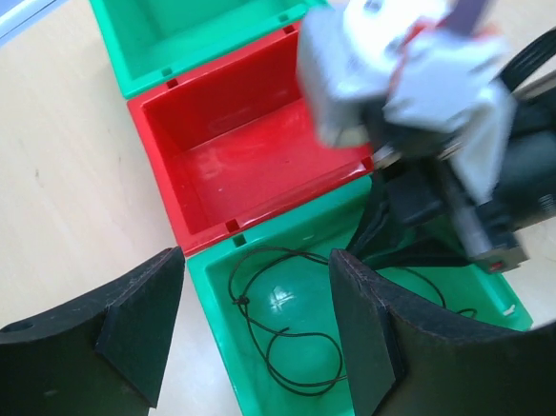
Query: The spot at [522, 142] closer than 10 inches to the lens? Return JSON.
Result: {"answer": true}
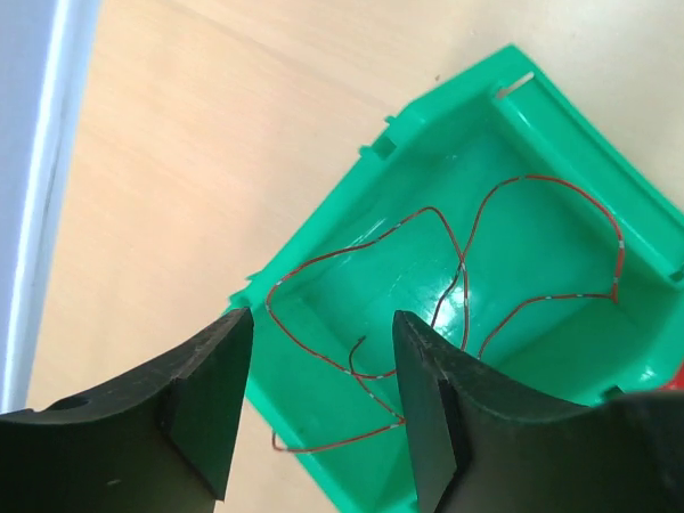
Query: The spot at [332, 356] closer than 24 inches to the lens? Return JSON.
Result: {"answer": true}
